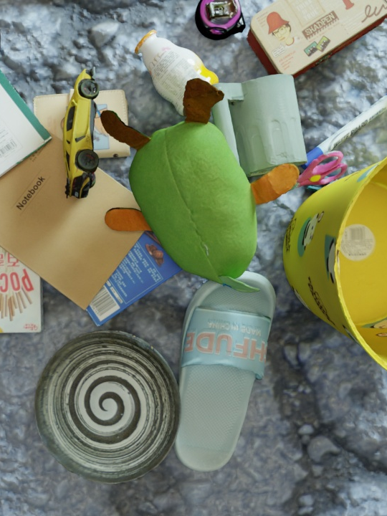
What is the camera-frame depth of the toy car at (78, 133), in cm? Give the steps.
Edges: (82, 70), (82, 198)
True size parallel to the image plane ≈ 14.7 cm
Size in the image = 198 − 70 = 128 px
Focal length ≈ 660 px
Depth = focal length × true size / size in the image = 660 × 14.7 / 128 = 75.8 cm
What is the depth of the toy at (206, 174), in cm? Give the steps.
Edges: (100, 112), (294, 186)
True size parallel to the image plane ≈ 22.7 cm
Size in the image = √((294 − 100)² + (186 − 112)²) = 208 px
Depth = focal length × true size / size in the image = 660 × 22.7 / 208 = 72.0 cm
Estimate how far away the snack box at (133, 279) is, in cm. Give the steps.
Edges: (86, 310), (167, 254)
True size parallel to the image plane ≈ 12.0 cm
Size in the image = √((167 − 86)² + (310 − 254)²) = 98 px
Depth = focal length × true size / size in the image = 660 × 12.0 / 98 = 80.8 cm
